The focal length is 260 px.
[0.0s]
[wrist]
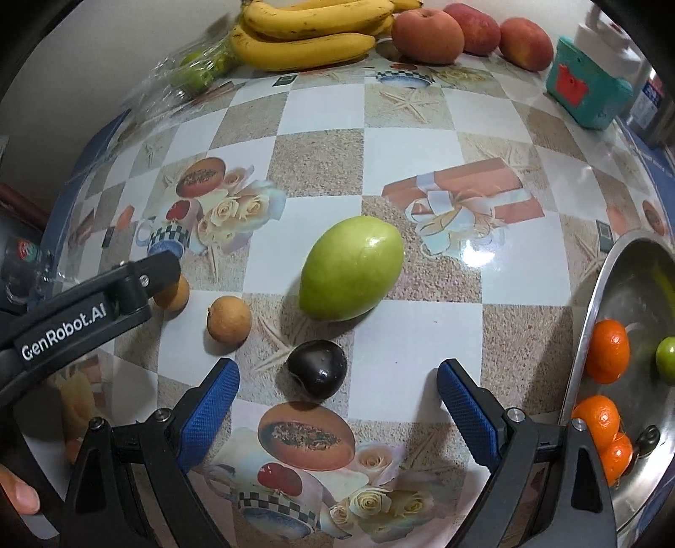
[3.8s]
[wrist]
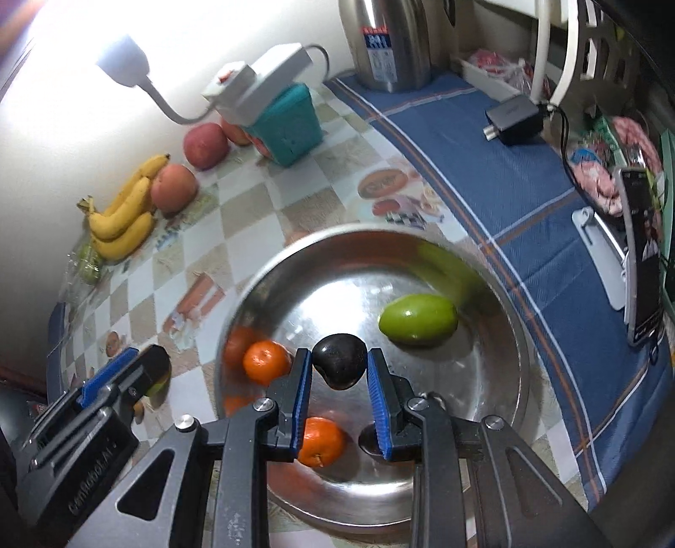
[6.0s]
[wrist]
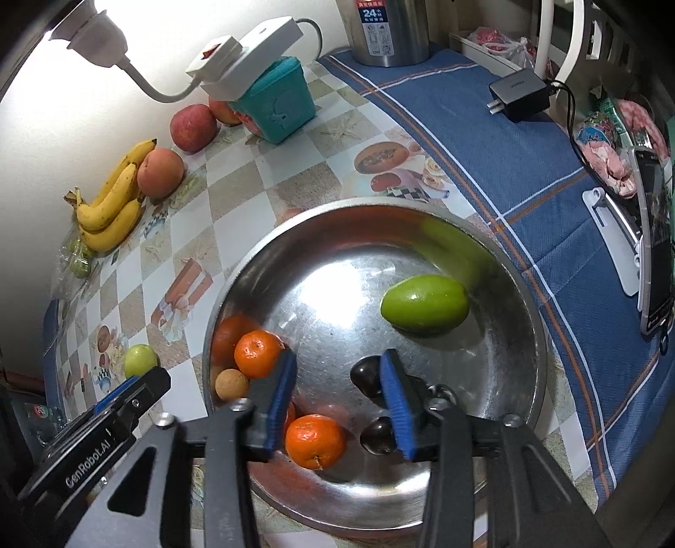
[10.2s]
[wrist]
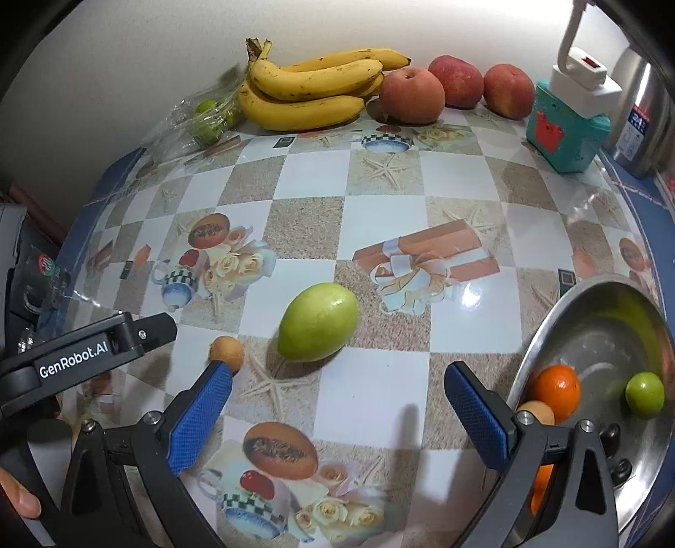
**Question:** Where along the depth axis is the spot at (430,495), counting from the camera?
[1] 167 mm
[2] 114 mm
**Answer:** 2

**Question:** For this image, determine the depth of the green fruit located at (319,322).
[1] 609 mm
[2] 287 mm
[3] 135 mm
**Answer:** 3

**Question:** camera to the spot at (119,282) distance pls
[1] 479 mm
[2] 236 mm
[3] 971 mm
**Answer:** 2

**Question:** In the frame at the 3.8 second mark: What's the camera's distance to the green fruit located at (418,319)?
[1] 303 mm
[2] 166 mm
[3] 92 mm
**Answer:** 2

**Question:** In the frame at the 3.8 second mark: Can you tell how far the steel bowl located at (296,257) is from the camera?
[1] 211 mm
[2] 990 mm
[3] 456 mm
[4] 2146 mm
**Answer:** 1

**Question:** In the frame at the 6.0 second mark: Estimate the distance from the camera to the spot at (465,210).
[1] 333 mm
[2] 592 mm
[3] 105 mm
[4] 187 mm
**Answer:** 4

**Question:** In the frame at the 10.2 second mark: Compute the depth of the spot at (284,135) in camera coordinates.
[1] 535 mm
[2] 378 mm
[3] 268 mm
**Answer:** 3

